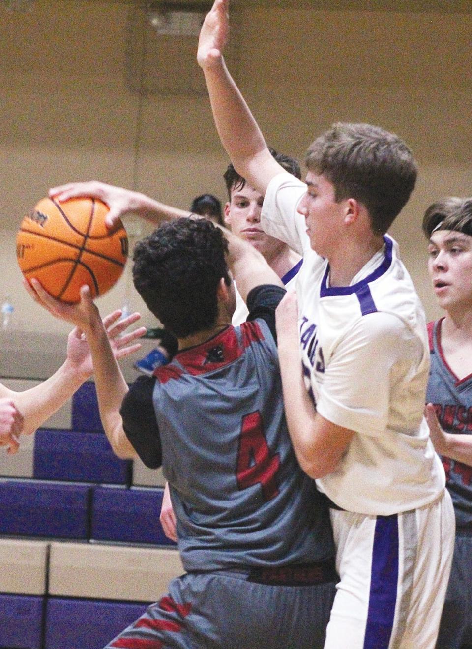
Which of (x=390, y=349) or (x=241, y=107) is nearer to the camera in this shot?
(x=390, y=349)

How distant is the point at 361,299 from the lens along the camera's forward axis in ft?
12.7

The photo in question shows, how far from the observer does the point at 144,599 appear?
10.4 metres

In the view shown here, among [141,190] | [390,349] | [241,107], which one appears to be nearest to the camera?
[390,349]

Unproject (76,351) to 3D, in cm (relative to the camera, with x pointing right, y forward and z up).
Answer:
(-52, 560, -9)

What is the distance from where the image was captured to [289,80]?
14.4 meters

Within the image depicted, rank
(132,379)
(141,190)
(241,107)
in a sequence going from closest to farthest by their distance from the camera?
(241,107)
(132,379)
(141,190)

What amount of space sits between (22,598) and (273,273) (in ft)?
20.1

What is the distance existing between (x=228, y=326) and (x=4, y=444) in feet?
6.42

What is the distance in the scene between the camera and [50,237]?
4.46m

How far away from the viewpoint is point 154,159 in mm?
14594

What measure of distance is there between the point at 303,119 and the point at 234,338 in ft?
34.3

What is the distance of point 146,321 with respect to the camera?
46.3ft

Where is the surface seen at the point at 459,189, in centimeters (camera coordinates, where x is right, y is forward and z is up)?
(186, 1432, 112)

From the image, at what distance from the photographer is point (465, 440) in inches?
199

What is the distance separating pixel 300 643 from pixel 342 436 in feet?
1.62

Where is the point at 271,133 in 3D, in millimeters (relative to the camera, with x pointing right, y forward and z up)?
(299, 14469, 1600)

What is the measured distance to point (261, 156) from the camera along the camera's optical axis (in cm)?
487

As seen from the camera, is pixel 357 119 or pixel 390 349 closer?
pixel 390 349

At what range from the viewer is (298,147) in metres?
14.5

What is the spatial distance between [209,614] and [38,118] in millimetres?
11115

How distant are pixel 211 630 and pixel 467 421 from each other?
6.08 feet

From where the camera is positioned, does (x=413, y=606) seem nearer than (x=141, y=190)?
Yes
